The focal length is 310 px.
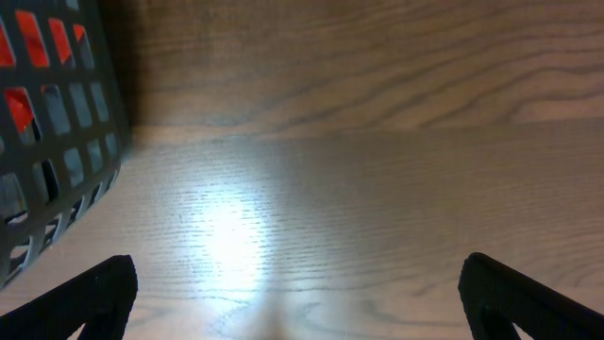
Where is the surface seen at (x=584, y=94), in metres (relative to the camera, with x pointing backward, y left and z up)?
(-0.256, -0.241, 0.062)

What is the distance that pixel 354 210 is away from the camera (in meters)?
0.291

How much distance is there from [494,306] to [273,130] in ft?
0.708

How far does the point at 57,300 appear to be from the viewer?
6.3 cm

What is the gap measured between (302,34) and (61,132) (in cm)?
17.7

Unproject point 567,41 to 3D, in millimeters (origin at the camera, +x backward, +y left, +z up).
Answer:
(-243, -215, 102)

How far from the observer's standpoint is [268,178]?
28.2 centimetres

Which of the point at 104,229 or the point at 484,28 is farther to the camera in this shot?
the point at 104,229

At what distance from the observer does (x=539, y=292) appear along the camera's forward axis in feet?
0.210

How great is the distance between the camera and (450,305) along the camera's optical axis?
0.326 m

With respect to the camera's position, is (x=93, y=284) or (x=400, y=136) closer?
(x=93, y=284)

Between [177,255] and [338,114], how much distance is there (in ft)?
0.692

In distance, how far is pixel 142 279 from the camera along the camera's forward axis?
318mm

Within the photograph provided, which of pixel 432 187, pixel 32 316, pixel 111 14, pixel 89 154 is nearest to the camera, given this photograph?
pixel 32 316

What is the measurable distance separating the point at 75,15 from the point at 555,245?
448mm

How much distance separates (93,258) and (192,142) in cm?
16.8

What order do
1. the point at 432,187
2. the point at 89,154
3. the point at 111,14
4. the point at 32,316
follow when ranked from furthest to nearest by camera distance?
the point at 432,187 > the point at 111,14 > the point at 89,154 > the point at 32,316

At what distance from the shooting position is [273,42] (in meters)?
0.245

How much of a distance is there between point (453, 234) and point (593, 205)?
0.431 feet

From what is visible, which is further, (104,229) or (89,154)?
(104,229)

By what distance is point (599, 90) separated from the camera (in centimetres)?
25.5

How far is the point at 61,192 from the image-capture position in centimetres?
16.3

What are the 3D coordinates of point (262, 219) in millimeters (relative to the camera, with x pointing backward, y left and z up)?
(-295, 35, -49)
